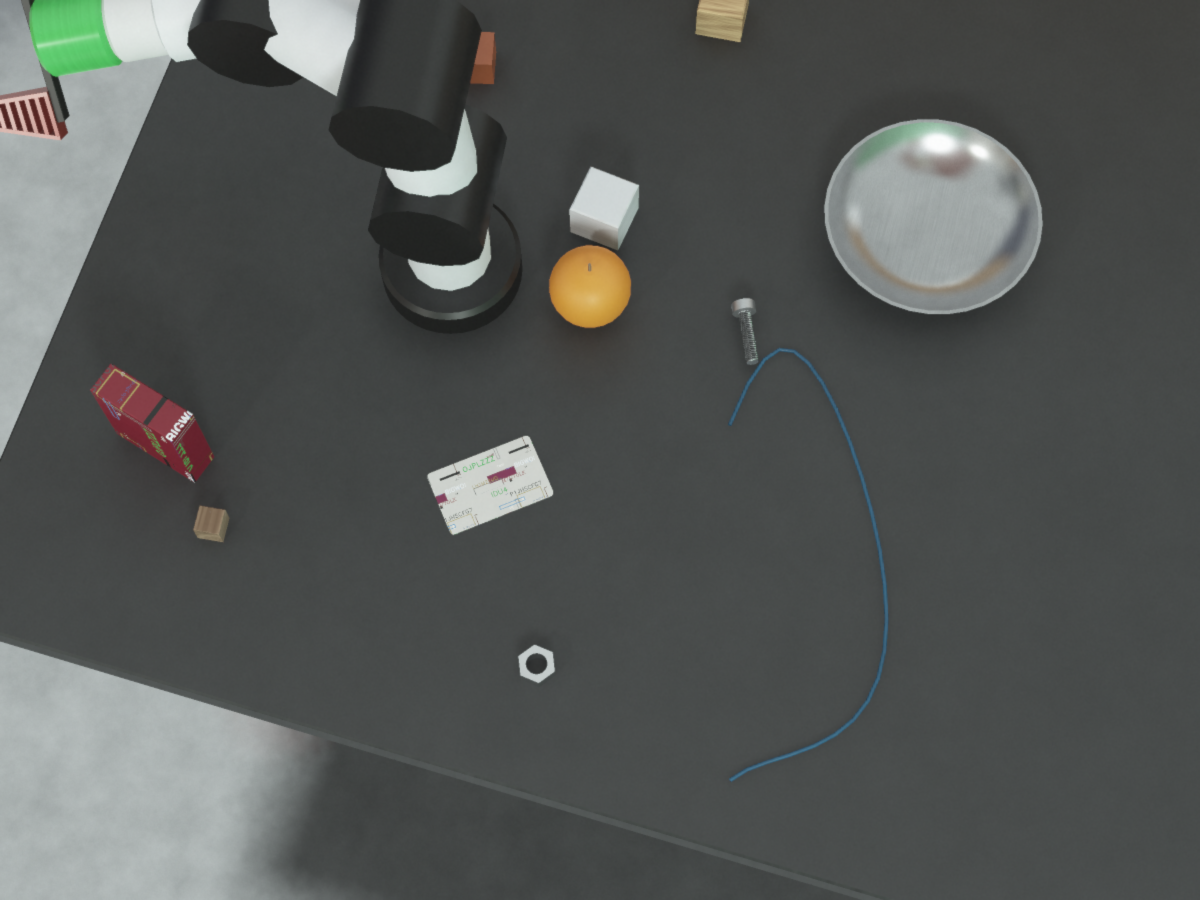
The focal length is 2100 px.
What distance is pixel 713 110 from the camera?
175.2cm

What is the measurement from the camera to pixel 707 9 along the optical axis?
174.2 centimetres

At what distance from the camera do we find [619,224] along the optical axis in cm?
166.9

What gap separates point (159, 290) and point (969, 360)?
0.65 m

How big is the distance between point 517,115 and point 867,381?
0.37m

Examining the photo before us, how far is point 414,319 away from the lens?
5.477 feet

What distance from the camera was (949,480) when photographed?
5.367ft

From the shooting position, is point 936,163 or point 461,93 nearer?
point 461,93

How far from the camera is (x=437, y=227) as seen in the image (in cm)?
152.1

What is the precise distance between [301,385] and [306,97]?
0.855 feet

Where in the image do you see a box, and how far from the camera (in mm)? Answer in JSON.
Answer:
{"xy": [152, 422], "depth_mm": 1557}

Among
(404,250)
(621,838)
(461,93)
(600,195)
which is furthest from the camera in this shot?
(621,838)

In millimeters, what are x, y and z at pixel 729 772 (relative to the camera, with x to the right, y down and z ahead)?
(96, 239, 1556)

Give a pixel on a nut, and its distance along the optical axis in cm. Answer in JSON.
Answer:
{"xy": [531, 655], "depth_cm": 157.7}

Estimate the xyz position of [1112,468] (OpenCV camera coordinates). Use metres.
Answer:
(0.400, 0.014, 1.638)

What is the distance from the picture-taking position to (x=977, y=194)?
1716mm

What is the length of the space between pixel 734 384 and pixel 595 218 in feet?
0.56

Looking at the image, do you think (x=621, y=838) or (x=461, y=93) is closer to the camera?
(x=461, y=93)

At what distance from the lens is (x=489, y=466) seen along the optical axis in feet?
5.38
